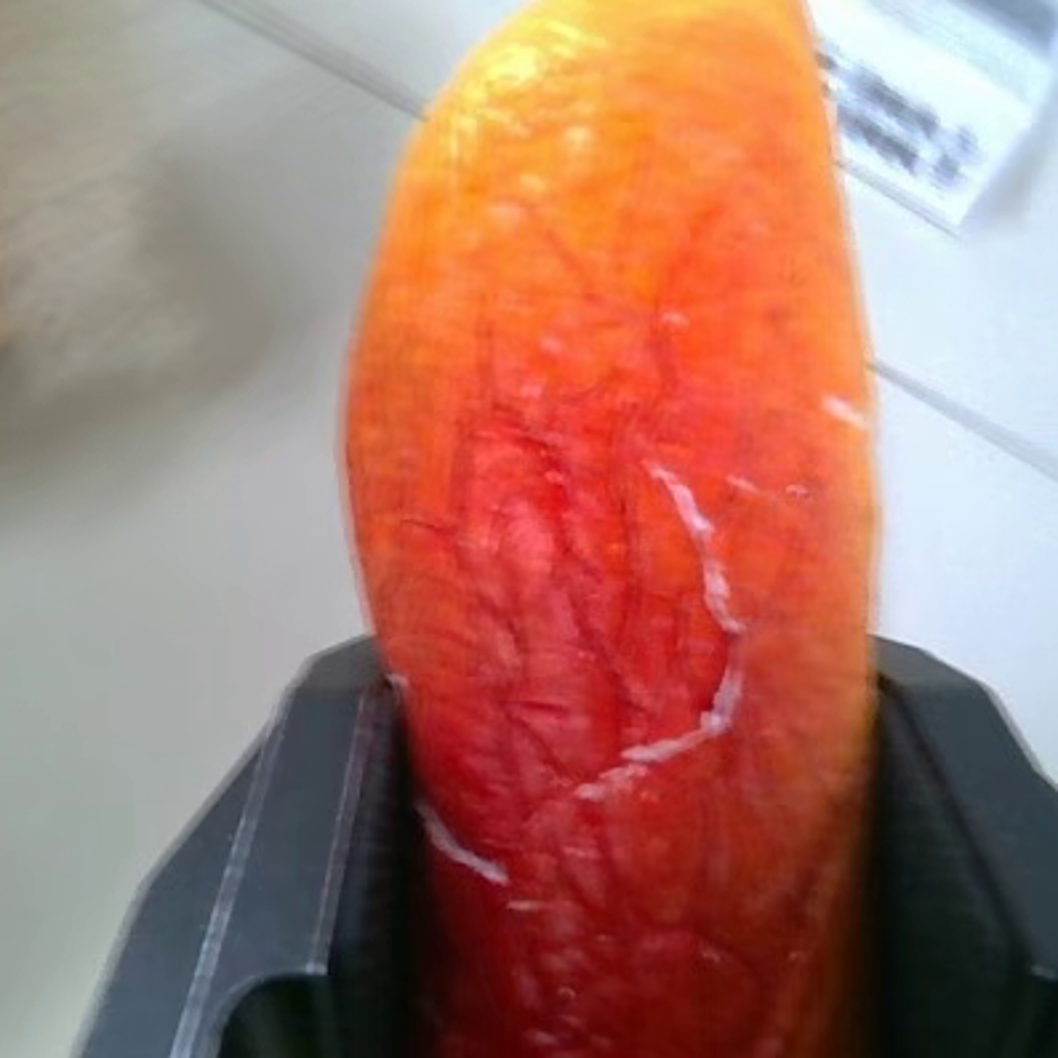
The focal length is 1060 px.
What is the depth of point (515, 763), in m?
0.062
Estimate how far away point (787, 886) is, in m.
0.061
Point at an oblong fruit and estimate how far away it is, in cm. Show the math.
Position in the image: (611, 478)
Edge pixels: (366, 597), (869, 586)
Size in the image = sqrt((869 - 366)^2 + (597 - 586)^2) = 503 px
Real size ≈ 3.2 cm
Distance = focal length * real size / size in the image = 1060 * 3.2 / 503 = 6.7 cm
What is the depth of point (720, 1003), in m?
0.061
